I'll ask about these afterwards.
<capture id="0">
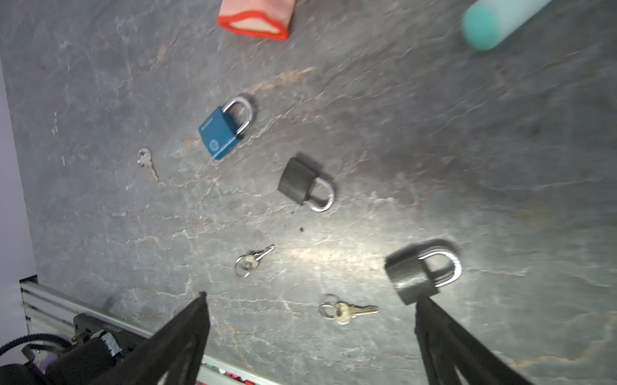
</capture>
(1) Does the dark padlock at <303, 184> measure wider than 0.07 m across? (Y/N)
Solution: N
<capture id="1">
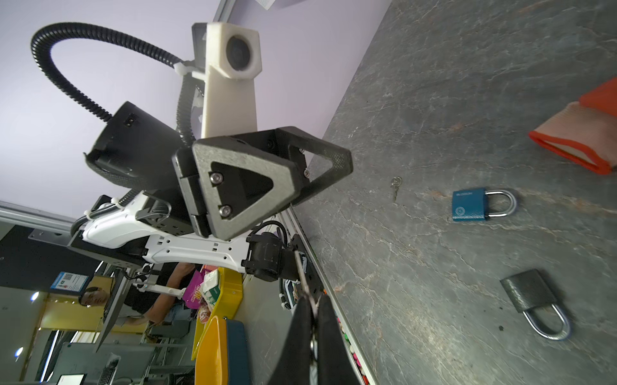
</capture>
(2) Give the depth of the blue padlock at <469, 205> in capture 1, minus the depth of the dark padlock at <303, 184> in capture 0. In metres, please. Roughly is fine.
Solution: 0.07 m
